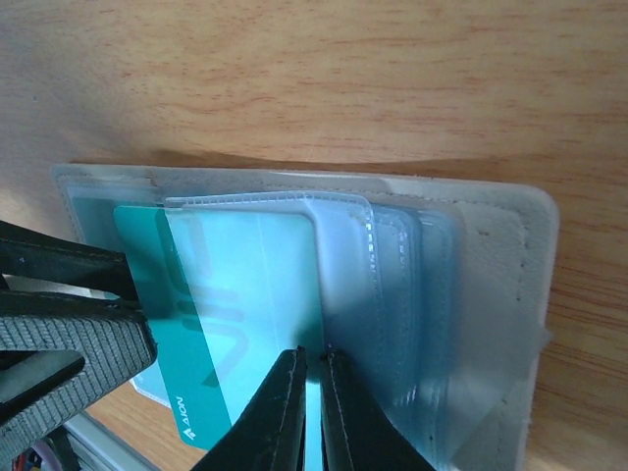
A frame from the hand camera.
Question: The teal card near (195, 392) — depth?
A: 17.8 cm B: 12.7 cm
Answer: B

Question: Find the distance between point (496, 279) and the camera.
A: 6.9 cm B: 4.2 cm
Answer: A

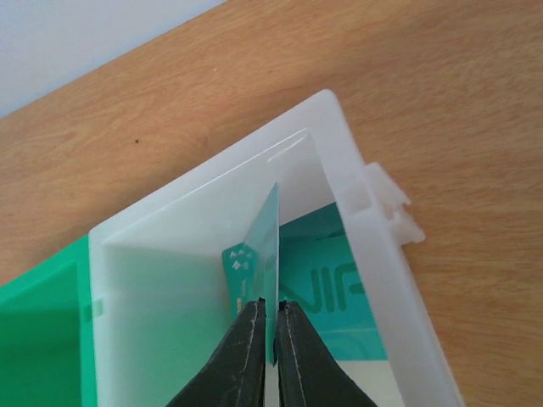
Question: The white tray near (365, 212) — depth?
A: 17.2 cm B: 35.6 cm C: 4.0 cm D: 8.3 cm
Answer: D

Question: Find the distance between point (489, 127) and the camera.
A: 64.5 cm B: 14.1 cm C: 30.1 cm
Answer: B

